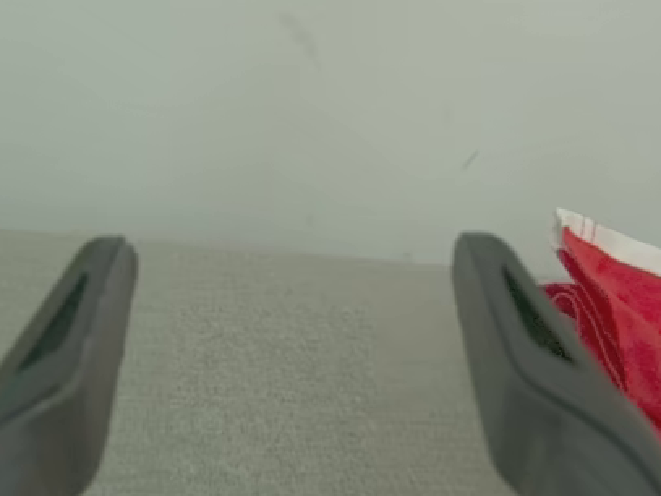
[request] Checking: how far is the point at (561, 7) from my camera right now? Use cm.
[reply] 62
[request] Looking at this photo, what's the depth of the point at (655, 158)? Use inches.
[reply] 28
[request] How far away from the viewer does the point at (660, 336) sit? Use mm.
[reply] 278
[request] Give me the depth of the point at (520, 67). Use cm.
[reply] 63
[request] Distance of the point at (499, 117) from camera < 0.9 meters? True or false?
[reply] true
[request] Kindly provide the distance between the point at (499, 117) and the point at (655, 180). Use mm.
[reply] 165
